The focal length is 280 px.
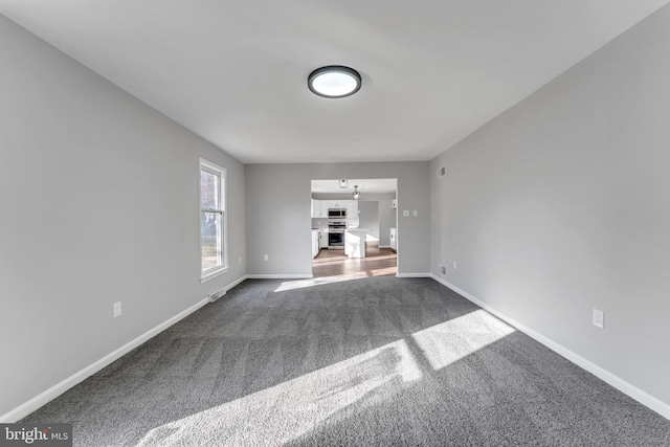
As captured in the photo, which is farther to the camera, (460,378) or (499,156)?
(499,156)

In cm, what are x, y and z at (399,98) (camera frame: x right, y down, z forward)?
(61, -119, 263)

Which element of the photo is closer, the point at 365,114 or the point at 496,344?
the point at 496,344

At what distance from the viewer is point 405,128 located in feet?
11.4

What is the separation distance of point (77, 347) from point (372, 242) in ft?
32.9

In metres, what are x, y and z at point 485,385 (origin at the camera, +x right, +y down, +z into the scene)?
(1.02, 1.10, 1.87)

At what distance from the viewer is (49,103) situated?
5.88ft

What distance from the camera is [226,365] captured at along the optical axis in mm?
2170

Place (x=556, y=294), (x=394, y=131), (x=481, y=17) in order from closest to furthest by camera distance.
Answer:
(x=481, y=17), (x=556, y=294), (x=394, y=131)

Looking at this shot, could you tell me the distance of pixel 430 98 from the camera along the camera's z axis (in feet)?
8.66

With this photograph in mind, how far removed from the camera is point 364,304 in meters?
3.70

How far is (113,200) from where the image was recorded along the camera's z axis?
2295mm

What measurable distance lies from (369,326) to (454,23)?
267 centimetres

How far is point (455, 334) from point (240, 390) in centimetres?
203

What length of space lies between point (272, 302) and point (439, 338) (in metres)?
2.23

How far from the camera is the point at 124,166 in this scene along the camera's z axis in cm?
241

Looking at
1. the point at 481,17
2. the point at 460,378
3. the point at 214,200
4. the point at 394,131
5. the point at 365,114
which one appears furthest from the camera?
the point at 214,200

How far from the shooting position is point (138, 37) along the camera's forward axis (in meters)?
1.74

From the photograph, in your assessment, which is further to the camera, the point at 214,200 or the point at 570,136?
the point at 214,200

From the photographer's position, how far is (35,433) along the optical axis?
1.48m

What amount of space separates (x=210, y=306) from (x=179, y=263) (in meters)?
0.80

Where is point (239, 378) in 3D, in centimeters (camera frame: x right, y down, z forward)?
(-70, 113, 201)

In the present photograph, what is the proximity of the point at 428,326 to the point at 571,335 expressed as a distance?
3.85 feet
